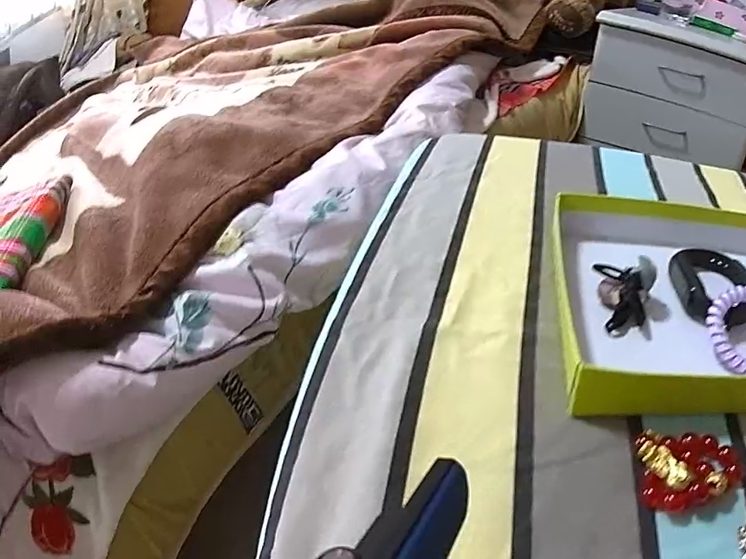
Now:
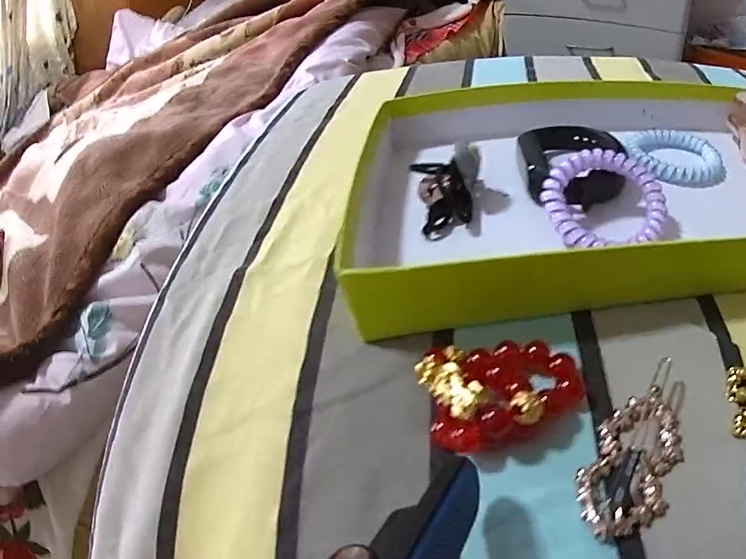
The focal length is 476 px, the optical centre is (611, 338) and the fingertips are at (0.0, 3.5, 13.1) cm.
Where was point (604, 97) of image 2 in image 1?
[730, 225]
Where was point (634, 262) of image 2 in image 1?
out of view
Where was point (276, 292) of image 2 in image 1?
[473, 356]
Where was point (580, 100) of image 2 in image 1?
[712, 225]
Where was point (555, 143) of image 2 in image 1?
[699, 262]
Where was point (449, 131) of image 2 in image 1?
[606, 231]
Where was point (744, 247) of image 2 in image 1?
out of view
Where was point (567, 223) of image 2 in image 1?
[724, 344]
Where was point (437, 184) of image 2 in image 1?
[618, 289]
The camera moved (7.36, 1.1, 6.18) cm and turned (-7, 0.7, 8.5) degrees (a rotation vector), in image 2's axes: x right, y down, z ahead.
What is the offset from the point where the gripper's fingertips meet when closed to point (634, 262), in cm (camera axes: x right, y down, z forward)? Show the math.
In image 1: out of view, so can't triangulate
Depth by eye: about 16.5 cm
Right of the camera = (x - centre x) * depth / focal length = (634 - 611) * 16.5 / 476 = 0.8 cm
Down from the camera = (y - centre y) * depth / focal length = (262 - 338) * 16.5 / 476 = -2.6 cm
Offset = (right, down, depth) - fingertips = (0.8, -2.6, 16.5) - (0.0, 3.5, 13.1) = (0.8, -6.1, 3.4) cm
Between the fingers? no
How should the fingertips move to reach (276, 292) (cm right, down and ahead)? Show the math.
In image 1: (473, 356)
Lens distortion: too large to triangulate
Depth by eye: about 16.8 cm
Right of the camera: about -14.5 cm
Down from the camera: about -2.0 cm
Offset = (right, down, depth) - fingertips = (-14.5, -2.0, 16.8) - (0.0, 3.5, 13.1) = (-14.5, -5.5, 3.7) cm
Between the fingers? no
